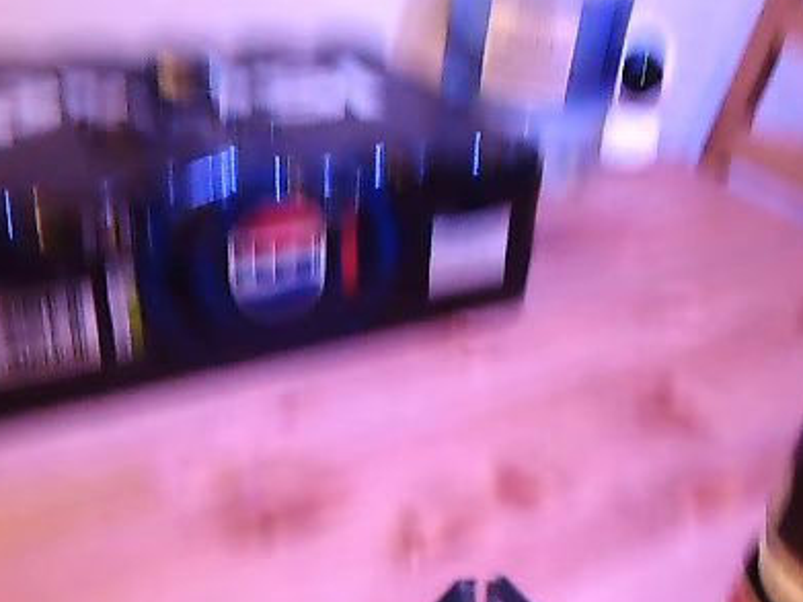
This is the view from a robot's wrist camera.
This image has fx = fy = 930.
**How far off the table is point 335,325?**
about 0.9 inches

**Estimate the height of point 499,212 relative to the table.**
about 3.1 inches

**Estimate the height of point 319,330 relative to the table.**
about 0.9 inches

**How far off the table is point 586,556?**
about 0.0 inches

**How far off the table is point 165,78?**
about 4.6 inches

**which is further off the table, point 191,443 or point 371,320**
point 371,320

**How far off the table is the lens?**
about 12.6 inches

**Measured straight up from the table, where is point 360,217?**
about 3.5 inches

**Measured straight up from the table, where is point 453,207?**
about 3.4 inches

